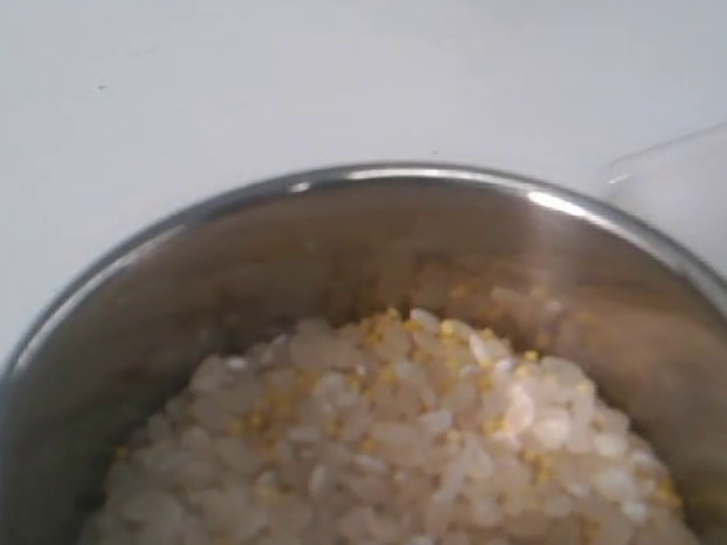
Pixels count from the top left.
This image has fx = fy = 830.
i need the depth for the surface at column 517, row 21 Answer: 29.8 centimeters.
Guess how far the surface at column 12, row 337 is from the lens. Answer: 19.1 centimeters.
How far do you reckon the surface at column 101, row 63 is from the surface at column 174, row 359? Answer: 21.3 centimeters.
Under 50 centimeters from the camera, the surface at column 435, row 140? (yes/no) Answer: Yes.
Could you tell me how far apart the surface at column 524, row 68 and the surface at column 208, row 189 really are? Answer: 11.3 centimeters.
